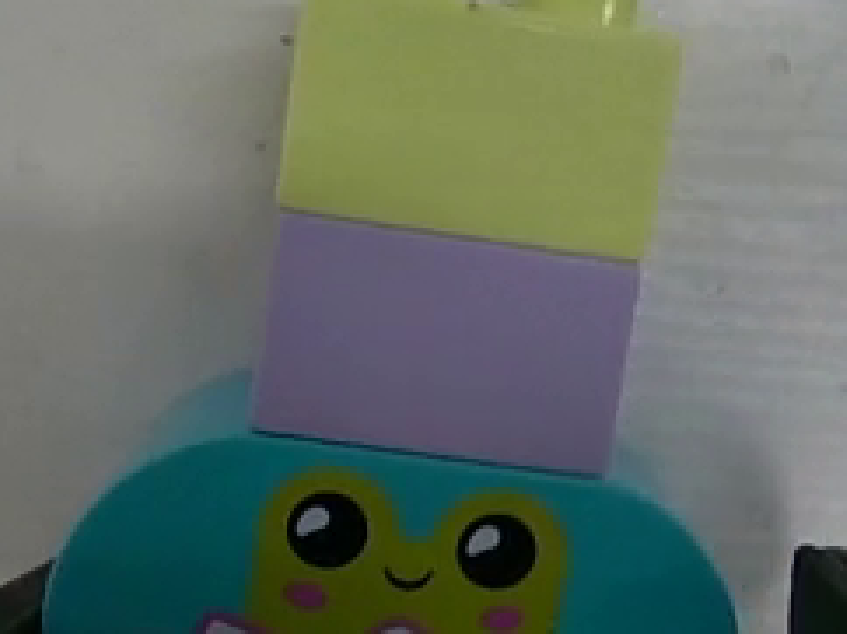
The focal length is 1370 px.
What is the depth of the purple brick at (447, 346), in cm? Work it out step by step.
Actual size ≈ 2.9 cm
Edges: (272, 320), (621, 372)
Size in the image = √((621 - 272)² + (372 - 320)²) = 353 px
Distance from the camera = focal length × actual size / size in the image = 1370 × 2.9 / 353 = 11.3 cm
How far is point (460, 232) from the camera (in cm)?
11.0
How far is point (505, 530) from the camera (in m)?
0.114
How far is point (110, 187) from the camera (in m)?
0.142
